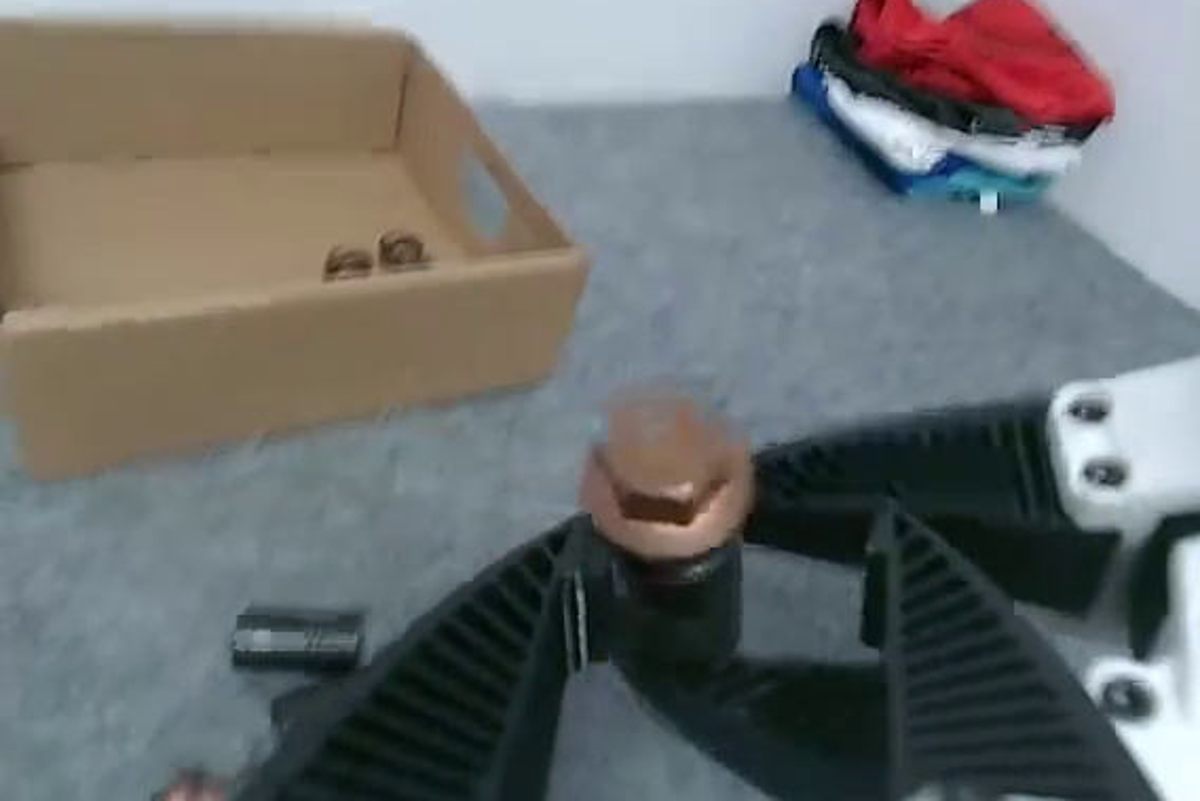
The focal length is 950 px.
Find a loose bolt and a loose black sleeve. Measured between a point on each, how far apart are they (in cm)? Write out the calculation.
Loose bolt: pixel (186, 793), depth ≈ 23.6 cm
Loose black sleeve: pixel (298, 639), depth ≈ 27.8 cm
Difference across the image ≈ 2.9 cm
Depth difference = 27.8 − 23.6 = 4.2 cm
Distance = √(difference across the image² + depth difference²) = √(2.9² + 4.2²) = 5.1 cm
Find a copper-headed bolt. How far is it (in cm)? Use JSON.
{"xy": [666, 466], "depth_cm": 12.1}
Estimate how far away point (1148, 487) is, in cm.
13.1
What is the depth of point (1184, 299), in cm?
66.6
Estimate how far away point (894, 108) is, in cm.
63.3
